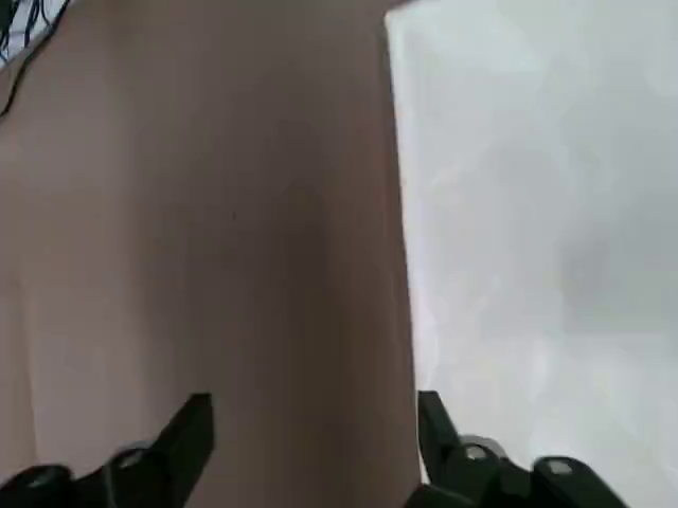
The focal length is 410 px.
Camera distance of pixel (154,476)?
Pixel (154,476) sits about 0.097 m away.
Check: pixel (603,260) nearer than 0.13 m to camera? Answer yes or no.
No
please estimate depth for pixel (598,153)
I'd estimate 0.189 m.
Does pixel (36,240) lie farther from the camera than pixel (101,400)? Answer yes or no.
Yes
If I drew a straight line from pixel (36,240) to pixel (101,400), how long would it be?
Roughly 0.243 m in a straight line.
Pixel (455,431): less than 0.06 m from camera? Answer yes or no.
No
What is the distance between the camera and pixel (457,454)?
Roughly 0.101 m.
How distant is pixel (154,476) from pixel (598,153)?
0.213 m
